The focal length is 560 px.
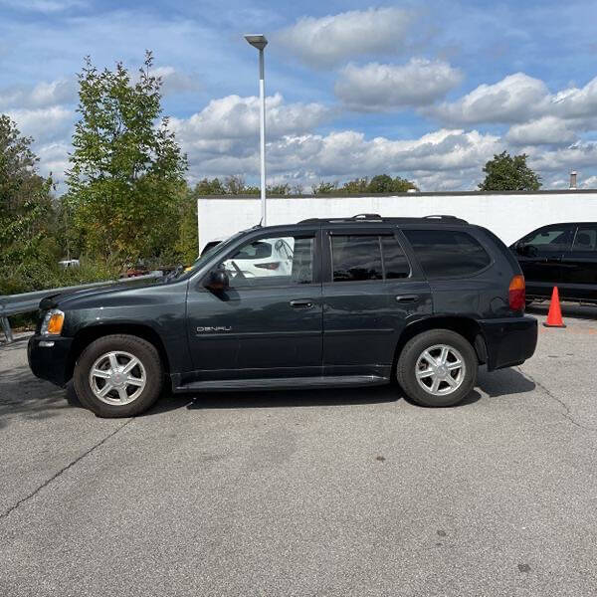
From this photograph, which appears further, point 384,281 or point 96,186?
point 96,186

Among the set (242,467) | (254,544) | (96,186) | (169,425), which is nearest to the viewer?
(254,544)

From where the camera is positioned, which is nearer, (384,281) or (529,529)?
(529,529)

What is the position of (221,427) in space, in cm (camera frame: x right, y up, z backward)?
(-67, -113, -490)

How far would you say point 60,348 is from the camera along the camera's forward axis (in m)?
5.07

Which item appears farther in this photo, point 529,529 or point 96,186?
point 96,186

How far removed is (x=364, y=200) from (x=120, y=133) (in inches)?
343

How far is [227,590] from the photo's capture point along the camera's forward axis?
267 cm

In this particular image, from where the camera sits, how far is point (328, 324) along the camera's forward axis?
5.17m

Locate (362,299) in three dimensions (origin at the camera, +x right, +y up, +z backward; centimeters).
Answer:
(60, -1, -521)

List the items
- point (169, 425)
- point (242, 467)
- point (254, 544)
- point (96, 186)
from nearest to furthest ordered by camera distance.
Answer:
point (254, 544)
point (242, 467)
point (169, 425)
point (96, 186)

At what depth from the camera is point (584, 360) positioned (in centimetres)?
738

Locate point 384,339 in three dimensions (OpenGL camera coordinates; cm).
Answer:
(81, -39, -525)

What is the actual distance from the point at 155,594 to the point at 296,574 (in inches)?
26.6

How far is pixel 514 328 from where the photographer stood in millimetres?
5418

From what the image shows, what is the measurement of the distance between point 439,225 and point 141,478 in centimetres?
363

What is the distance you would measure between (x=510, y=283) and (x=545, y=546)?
9.76ft

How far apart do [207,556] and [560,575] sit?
69.9 inches

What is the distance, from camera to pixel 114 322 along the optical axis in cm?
502

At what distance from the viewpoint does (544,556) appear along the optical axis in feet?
9.52

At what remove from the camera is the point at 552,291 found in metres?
11.1

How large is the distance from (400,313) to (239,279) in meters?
1.54

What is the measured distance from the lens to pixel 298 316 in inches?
202
